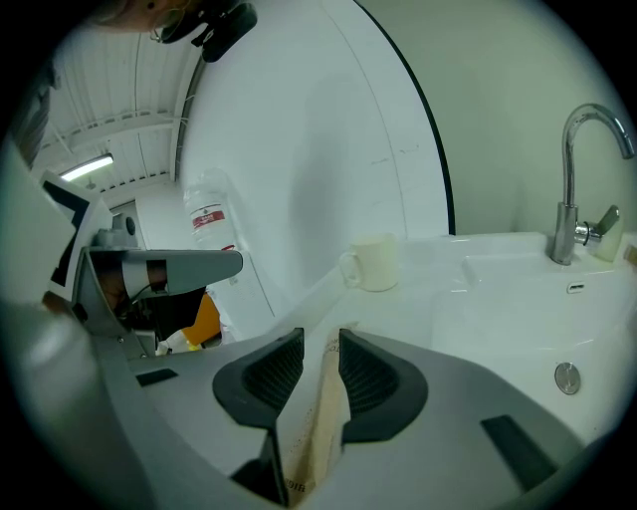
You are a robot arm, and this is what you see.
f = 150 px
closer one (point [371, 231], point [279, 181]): point [371, 231]
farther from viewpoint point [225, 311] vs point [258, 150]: point [225, 311]
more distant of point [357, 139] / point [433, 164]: point [357, 139]
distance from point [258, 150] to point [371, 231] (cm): 58
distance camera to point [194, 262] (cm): 10
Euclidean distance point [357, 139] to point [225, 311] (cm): 104
